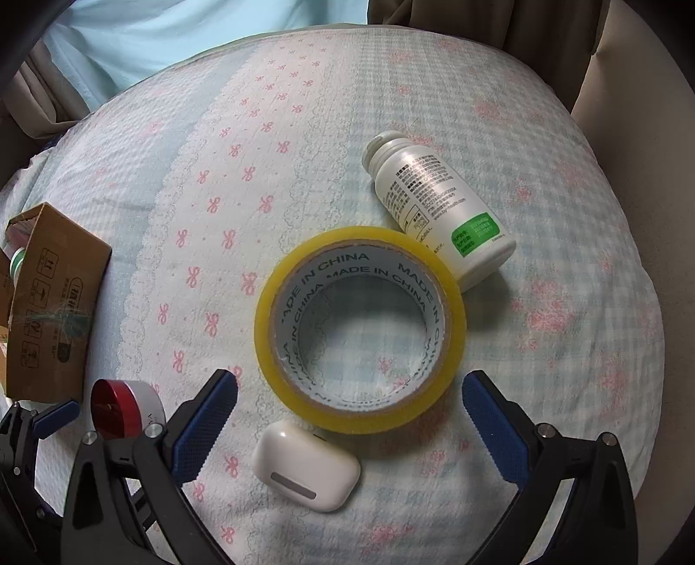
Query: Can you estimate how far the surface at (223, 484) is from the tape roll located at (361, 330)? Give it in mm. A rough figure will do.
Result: 139 millimetres
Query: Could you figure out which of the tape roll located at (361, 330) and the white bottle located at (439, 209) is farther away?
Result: the tape roll
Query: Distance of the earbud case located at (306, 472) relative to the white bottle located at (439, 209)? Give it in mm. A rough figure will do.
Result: 152 millimetres
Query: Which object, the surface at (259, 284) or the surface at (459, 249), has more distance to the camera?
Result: the surface at (259, 284)
